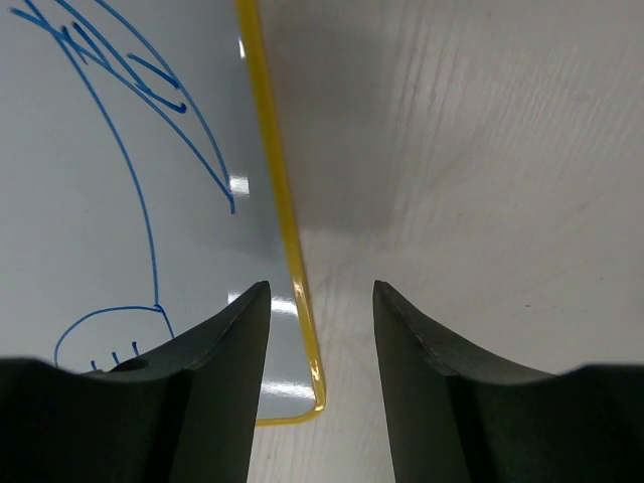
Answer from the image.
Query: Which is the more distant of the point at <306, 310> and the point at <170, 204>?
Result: the point at <306, 310>
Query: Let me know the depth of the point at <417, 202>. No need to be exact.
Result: around 157mm
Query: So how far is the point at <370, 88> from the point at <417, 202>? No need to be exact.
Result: around 48mm
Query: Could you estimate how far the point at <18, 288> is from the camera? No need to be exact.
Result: around 176mm
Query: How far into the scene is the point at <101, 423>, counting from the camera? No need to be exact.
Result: around 45mm
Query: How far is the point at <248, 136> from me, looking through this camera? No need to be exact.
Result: around 142mm
